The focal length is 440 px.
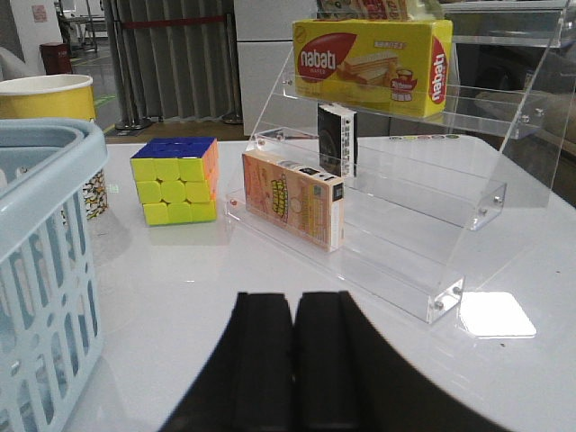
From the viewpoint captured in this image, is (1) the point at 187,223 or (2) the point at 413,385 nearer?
(2) the point at 413,385

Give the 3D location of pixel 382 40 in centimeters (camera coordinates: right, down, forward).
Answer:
(10.1, -17.1, 46.0)

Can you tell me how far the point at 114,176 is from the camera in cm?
74.0

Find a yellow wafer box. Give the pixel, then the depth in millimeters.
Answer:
(374, 64), 477 millimeters

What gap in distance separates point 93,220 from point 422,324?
437mm

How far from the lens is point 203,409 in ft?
0.243

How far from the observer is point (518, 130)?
391 millimetres

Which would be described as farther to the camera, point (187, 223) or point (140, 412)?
point (187, 223)

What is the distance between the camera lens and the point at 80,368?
314mm

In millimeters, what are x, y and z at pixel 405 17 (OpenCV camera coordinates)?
(130, -203, 482)

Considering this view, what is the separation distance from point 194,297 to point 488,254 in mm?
318

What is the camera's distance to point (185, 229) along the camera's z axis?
0.566m

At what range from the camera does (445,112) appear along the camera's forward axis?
470mm

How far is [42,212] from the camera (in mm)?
214

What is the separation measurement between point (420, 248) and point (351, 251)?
0.257 ft

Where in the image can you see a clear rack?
(405, 233)

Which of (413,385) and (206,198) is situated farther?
(206,198)

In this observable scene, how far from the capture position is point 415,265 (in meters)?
0.472

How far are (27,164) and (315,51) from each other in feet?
1.125
